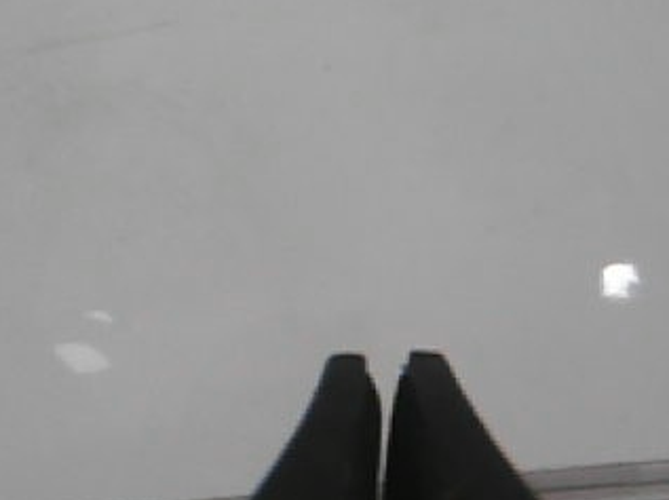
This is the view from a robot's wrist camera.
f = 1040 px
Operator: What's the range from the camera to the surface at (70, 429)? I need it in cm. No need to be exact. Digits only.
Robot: 18
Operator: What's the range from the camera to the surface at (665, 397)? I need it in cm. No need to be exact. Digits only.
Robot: 16
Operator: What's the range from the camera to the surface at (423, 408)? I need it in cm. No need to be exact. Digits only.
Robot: 10
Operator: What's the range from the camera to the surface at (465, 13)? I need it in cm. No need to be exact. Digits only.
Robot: 16
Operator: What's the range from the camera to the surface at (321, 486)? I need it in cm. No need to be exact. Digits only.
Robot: 9
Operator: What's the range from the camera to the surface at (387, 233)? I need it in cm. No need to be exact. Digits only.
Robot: 17
